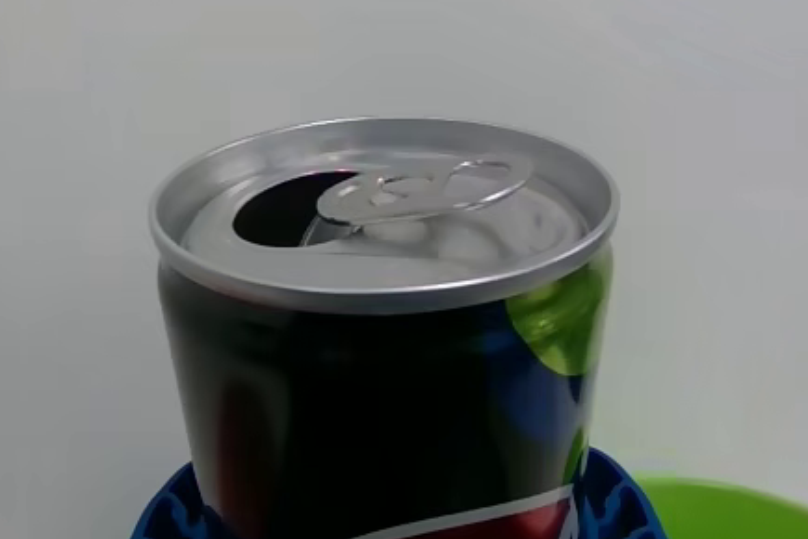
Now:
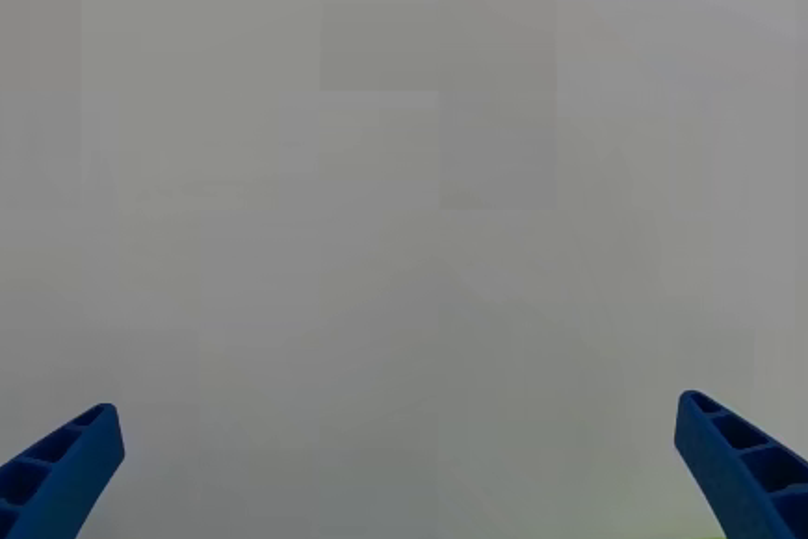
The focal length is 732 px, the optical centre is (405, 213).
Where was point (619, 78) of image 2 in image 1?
[557, 74]
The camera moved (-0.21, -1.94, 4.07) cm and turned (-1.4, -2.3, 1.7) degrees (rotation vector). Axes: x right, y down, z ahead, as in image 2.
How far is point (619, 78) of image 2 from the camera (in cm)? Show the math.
In image 1: (557, 74)
Lens distortion: small
With the camera's turn undone = (557, 74) rotated by (1.4, 2.3, -1.7) degrees = (584, 49)
Parallax in x = 584 - 619 = -35 px
Pixels from centre = 584 - 405 = 179 px
Depth = (focal length * move right - pixels from centre * move ahead) / parallax = (732 * (-0.21) - 179 * 4.07) / (-35) = (-153.72 - 728.53) / (-35) = -882.25 / (-35) = 25.2 cm
